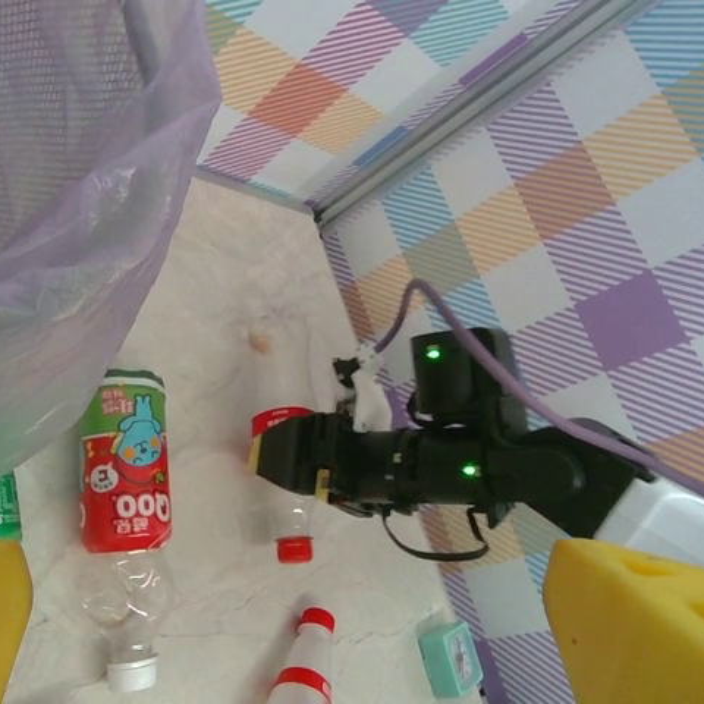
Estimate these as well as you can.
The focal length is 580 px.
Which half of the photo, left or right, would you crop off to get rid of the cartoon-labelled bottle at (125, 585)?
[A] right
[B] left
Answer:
B
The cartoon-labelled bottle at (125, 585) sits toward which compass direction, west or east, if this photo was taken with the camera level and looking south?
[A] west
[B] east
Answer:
B
